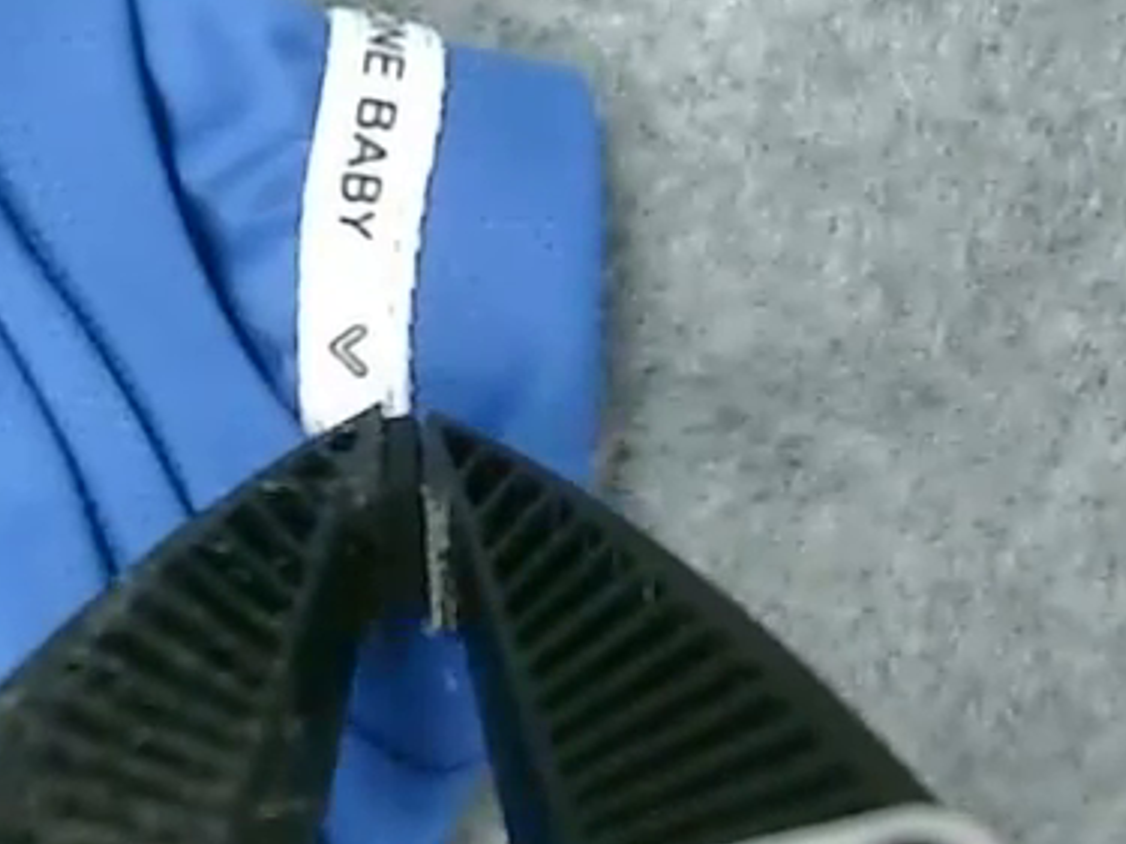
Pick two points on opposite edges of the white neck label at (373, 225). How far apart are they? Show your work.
Physical size: about 1.2 cm
Opposite edges: (300, 217), (422, 231)
Size in pixels = sqrt((422 - 300)^2 + (231 - 217)^2) = 123 px
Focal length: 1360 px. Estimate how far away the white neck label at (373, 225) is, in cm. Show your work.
Distance = focal length * physical size / size in pixels = 1360 * 1.2 / 123 = 13.3 cm
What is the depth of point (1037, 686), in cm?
15.4
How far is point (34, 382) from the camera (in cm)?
13.1
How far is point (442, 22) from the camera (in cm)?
14.1
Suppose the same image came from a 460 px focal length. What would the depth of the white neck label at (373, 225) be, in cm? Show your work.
Distance = focal length * physical size / size in pixels = 460 * 1.2 / 123 = 4.5 cm
